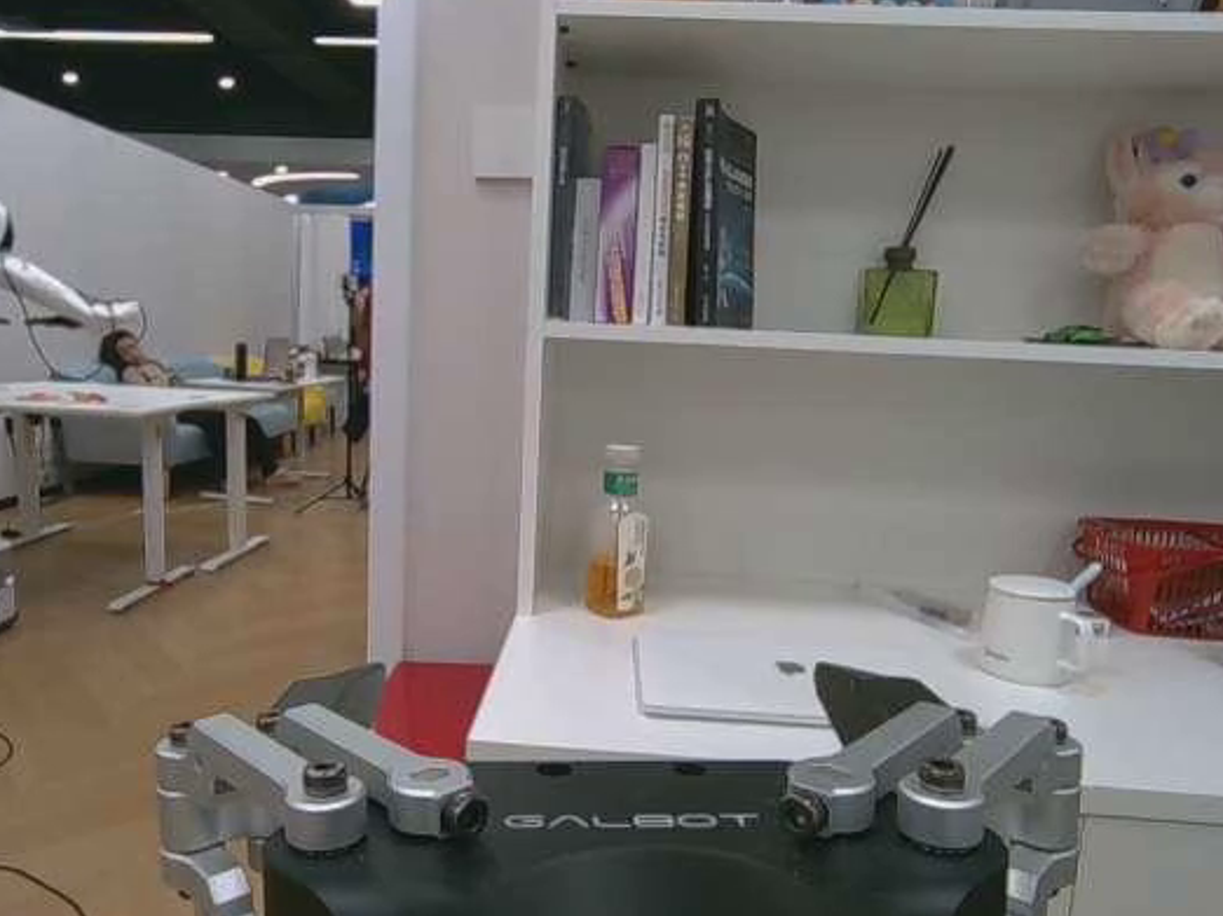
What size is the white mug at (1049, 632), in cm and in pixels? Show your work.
Real size ≈ 11.0 cm
Opposite edges: (982, 623), (1100, 640)
Size in the image = sqrt((1100 - 982)^2 + (640 - 623)^2) = 119 px
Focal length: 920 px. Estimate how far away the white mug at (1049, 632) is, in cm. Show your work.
Distance from the camera = focal length * real size / size in the image = 920 * 11.0 / 119 = 85.0 cm
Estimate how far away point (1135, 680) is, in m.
0.93
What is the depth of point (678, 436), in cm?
123.5
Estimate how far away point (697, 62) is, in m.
1.08
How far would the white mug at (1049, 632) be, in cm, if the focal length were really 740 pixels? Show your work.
Distance from the camera = focal length * real size / size in the image = 740 * 11.0 / 119 = 68.4 cm
